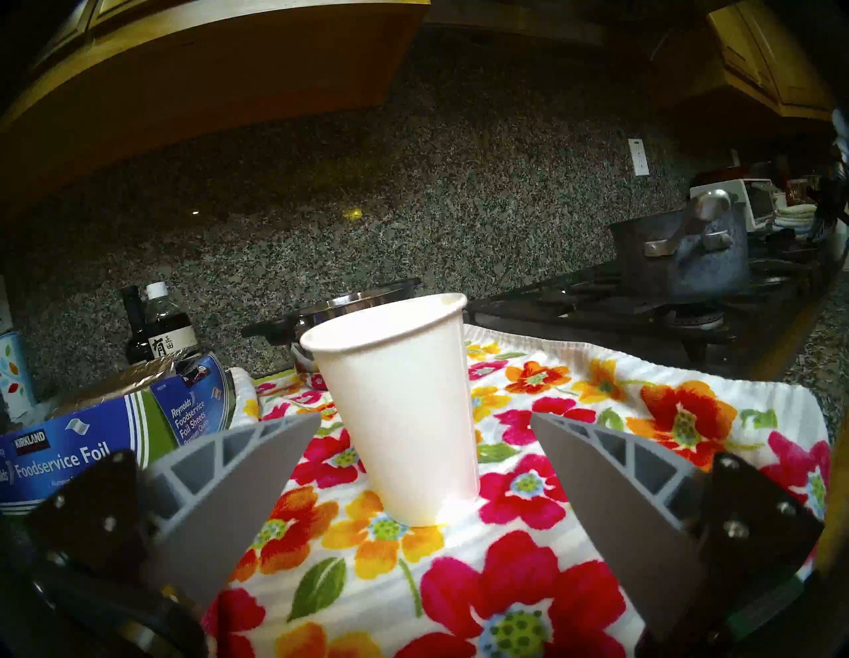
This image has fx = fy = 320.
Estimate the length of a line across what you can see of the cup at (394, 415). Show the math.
Real span ≈ 12.5 cm
Edges: (381, 305), (408, 525)
Apparent span = √((408 − 381)² + (525 − 305)²) = 222 px
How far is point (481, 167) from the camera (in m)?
0.689
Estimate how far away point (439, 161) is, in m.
0.654
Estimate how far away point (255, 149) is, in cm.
53.5
